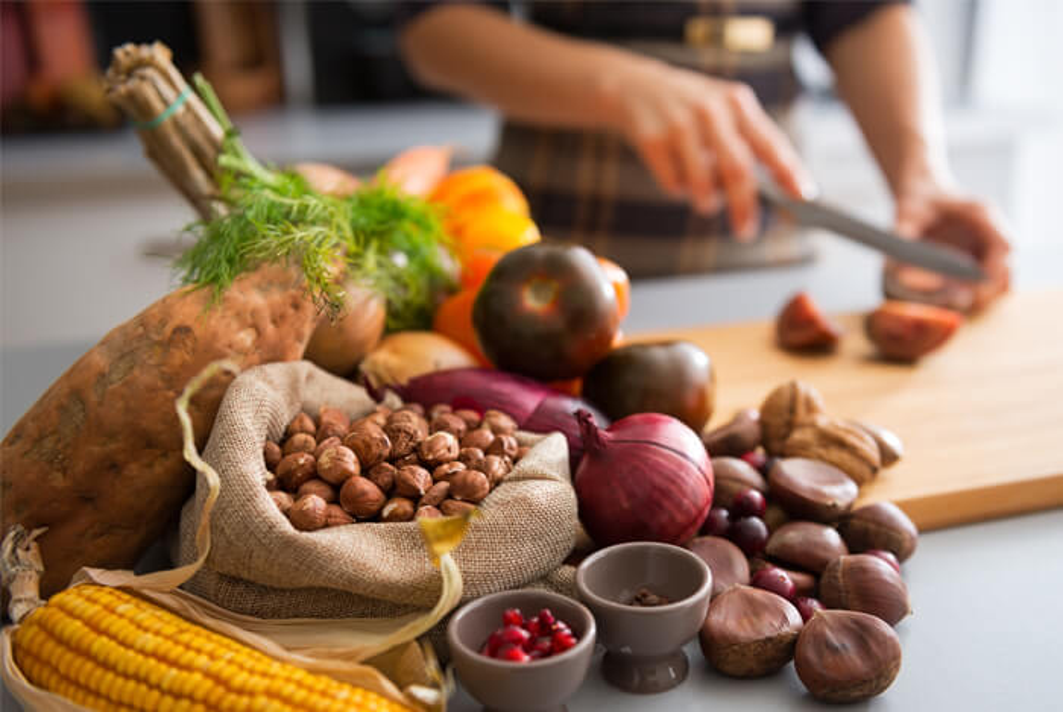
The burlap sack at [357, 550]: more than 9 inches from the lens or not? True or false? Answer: True
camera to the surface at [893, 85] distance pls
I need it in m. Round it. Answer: 1.11
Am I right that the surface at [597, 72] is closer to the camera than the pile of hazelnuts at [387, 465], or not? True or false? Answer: False
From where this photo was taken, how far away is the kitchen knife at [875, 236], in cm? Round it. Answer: 91
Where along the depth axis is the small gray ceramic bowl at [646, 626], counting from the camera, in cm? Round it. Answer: 53
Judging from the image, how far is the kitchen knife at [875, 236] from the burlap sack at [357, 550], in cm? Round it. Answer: 48
